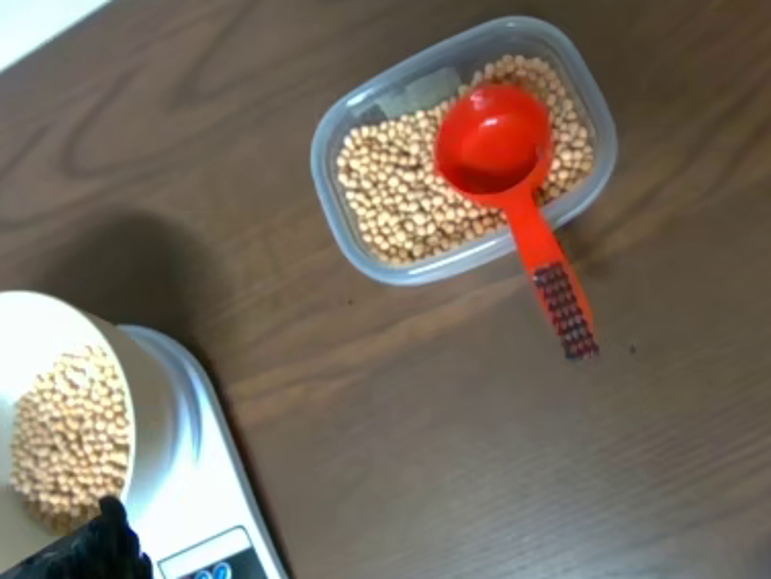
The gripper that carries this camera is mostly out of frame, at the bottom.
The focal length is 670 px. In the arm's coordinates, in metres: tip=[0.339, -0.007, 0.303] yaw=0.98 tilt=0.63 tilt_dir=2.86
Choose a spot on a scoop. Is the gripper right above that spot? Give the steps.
Scoop: at (493, 134)
Going straight down, the gripper lands at: (557, 457)
Error right in the picture ≈ -0.027 m
Error up in the picture ≈ 0.178 m
Picture right, in the arm's axes = (cos(yaw), sin(yaw)) = (cos(0.98), sin(0.98)) = (0.557, 0.830)
Picture up, in the arm's axes = (-sin(yaw), cos(yaw)) = (-0.830, 0.557)
Move = error right × picture right + error up × picture up = -0.027 × (0.557, 0.830) + 0.178 × (-0.830, 0.557) = (-0.163, 0.077) m
New position = tip + move = (0.339, -0.007) + (-0.163, 0.077) = (0.176, 0.070) m
Length of the move = √((-0.163)² + 0.077²) = 0.180 m
Lined up (within 0.02 m)? 0.180 ≥ 0.02, so no
